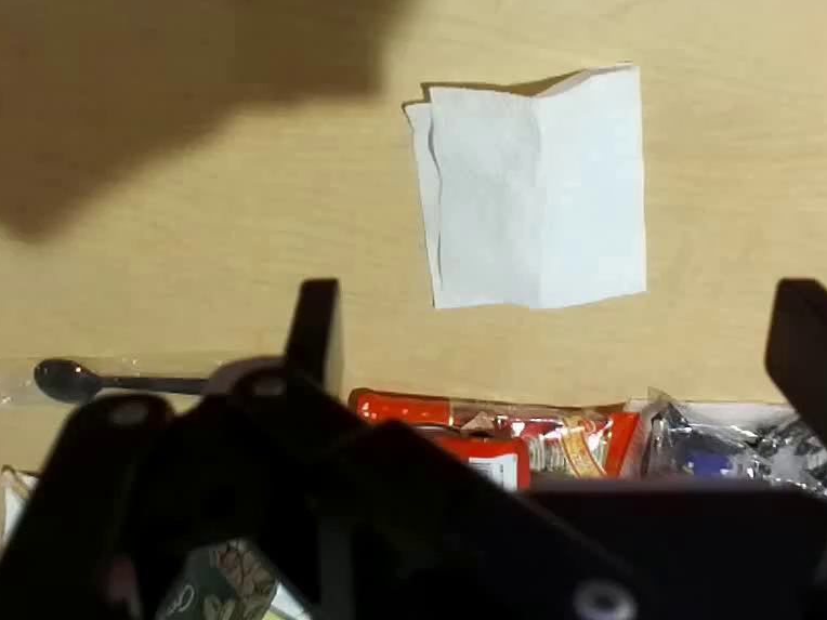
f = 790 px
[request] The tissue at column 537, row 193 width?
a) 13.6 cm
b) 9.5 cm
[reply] a) 13.6 cm
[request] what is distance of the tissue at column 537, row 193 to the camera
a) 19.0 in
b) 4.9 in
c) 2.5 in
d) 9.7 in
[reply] a) 19.0 in
